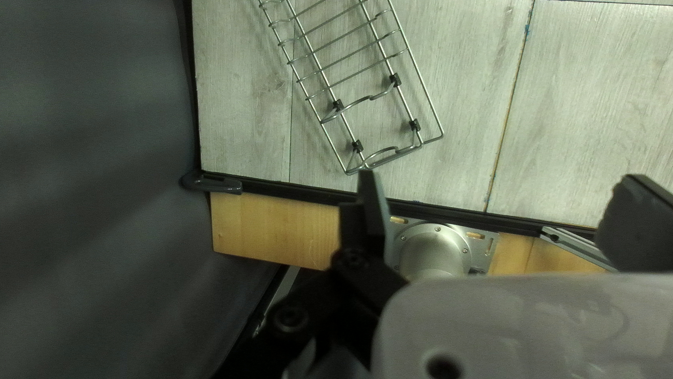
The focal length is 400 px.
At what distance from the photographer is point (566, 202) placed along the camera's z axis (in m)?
0.577

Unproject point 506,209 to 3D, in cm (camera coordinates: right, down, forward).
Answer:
(25.4, 3.0, 59.9)

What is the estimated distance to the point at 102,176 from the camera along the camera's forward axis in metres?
0.470

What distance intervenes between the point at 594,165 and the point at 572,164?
0.089 feet

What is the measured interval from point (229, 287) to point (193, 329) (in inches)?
5.31

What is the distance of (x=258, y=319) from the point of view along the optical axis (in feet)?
2.770

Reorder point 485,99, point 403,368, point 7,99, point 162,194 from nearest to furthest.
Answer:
1. point 403,368
2. point 7,99
3. point 485,99
4. point 162,194

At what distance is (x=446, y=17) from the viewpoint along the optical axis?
523mm

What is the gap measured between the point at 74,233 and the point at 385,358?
465 millimetres

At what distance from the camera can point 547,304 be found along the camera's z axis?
0.249 feet

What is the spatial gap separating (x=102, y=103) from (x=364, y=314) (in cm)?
48.6

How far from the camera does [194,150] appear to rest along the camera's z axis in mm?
667

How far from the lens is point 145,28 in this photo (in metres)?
0.539

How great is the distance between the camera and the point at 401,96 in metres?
0.563

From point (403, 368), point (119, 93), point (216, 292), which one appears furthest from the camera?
point (216, 292)

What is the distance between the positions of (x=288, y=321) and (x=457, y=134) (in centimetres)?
52.5

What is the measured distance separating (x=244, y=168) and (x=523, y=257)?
0.468 meters

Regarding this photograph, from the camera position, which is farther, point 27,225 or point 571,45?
point 571,45

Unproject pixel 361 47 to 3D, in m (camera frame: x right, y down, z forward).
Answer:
(0.035, -0.199, 0.556)

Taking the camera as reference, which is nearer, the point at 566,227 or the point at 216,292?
the point at 566,227

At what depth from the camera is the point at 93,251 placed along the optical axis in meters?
0.456

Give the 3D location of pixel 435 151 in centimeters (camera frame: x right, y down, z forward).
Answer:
(14.6, -5.7, 58.9)

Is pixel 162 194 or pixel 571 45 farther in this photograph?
pixel 162 194
